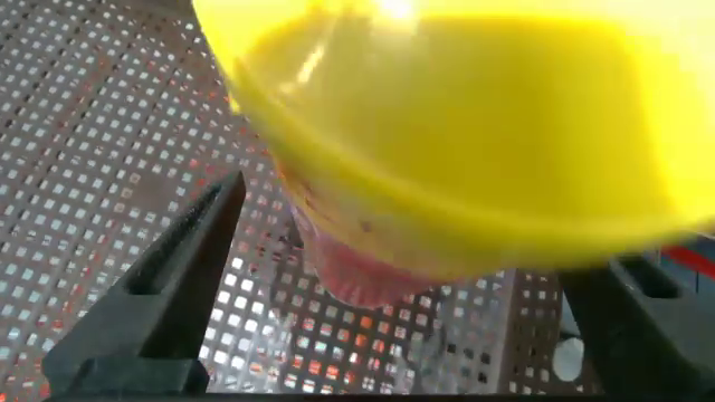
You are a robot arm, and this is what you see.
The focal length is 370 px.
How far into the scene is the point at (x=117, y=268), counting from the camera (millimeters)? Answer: 212 mm.
